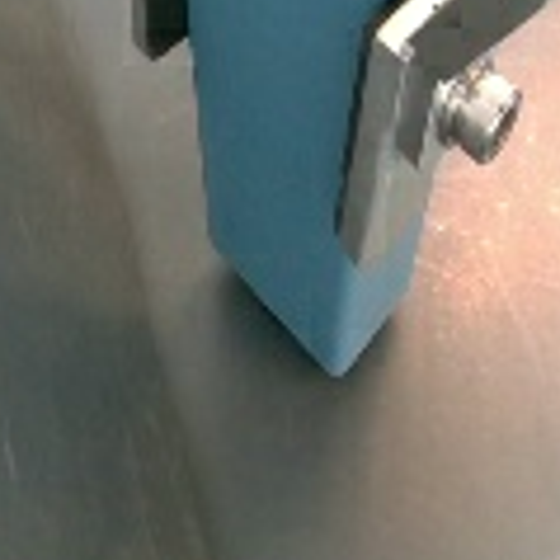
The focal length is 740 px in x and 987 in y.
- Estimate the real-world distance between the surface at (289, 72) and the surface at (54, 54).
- A straight line from the surface at (289, 72) to the surface at (54, 54) would be 11.4 centimeters long.
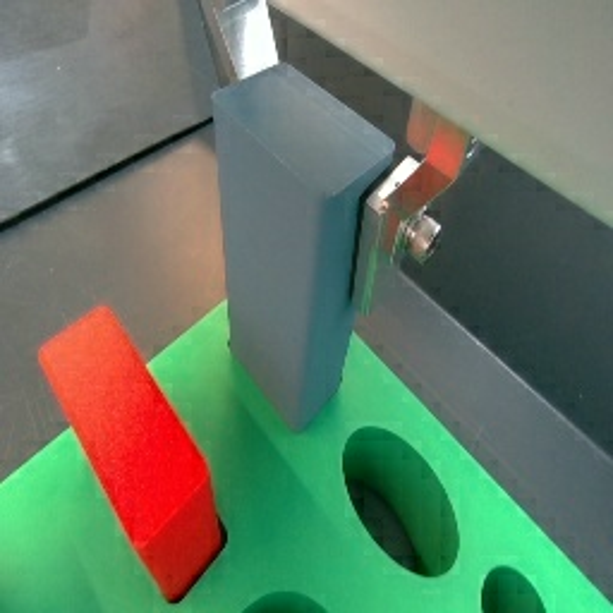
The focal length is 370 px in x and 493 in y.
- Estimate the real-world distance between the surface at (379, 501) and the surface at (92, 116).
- A straight line from the surface at (379, 501) to the surface at (92, 116) would be 31.7 centimeters long.
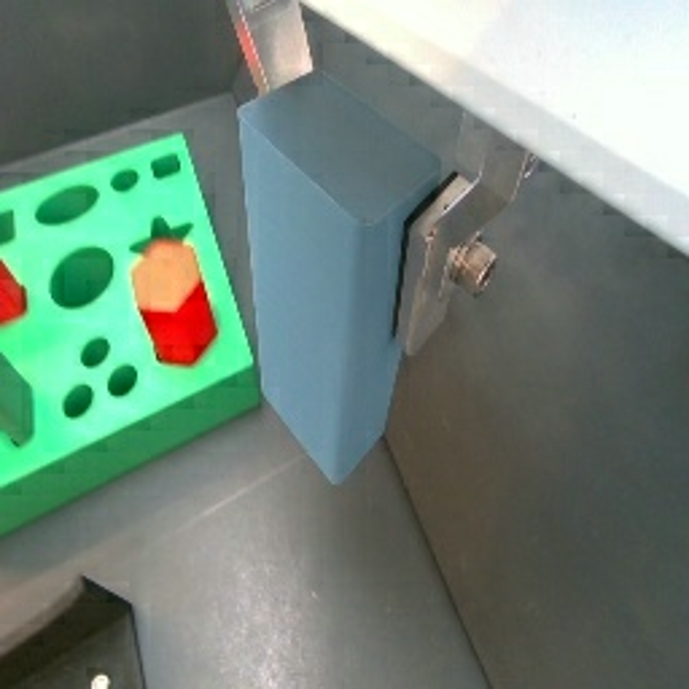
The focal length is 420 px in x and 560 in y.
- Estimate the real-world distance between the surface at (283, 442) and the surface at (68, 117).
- A straight line from the surface at (283, 442) to the surface at (68, 117) would be 39.3 centimeters long.
